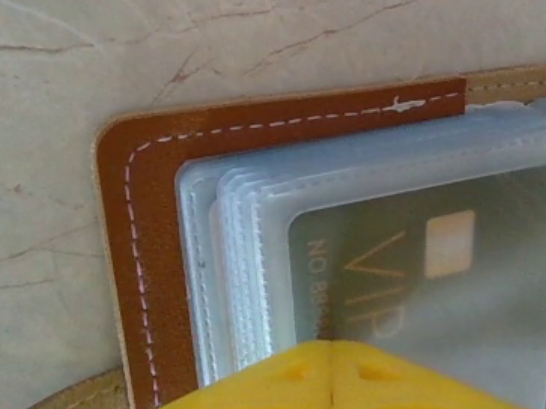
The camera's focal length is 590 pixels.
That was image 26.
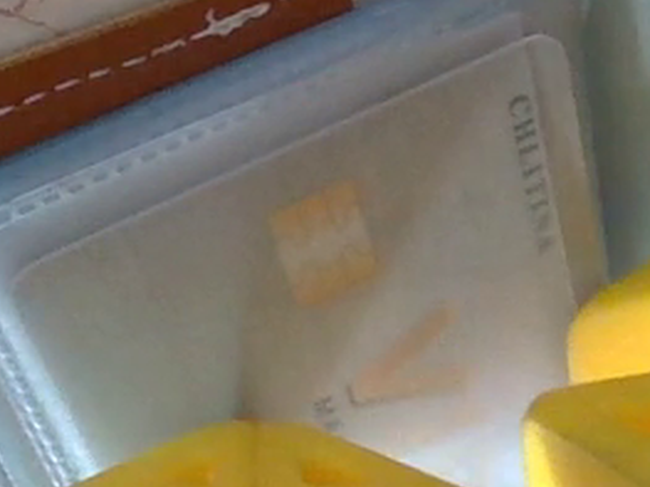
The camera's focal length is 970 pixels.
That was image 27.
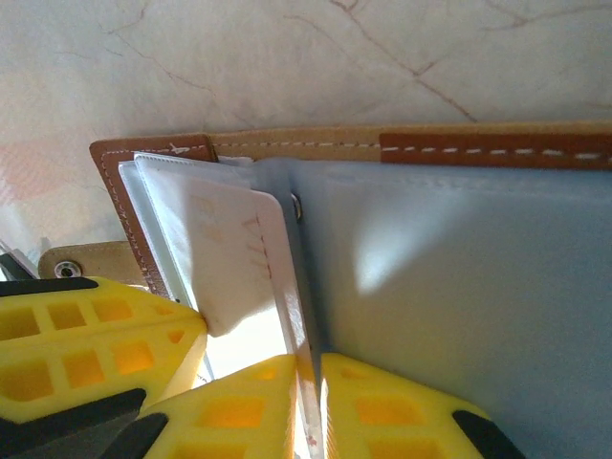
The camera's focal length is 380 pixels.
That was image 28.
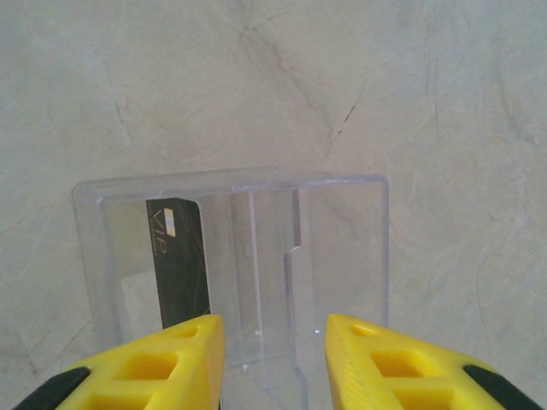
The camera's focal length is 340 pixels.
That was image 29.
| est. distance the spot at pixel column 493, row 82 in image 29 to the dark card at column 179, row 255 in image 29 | 0.21 m |
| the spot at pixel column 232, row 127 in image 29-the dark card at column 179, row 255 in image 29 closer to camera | The dark card at column 179, row 255 in image 29 |
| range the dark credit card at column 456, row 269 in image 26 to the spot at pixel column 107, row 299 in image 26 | 0.05 m |
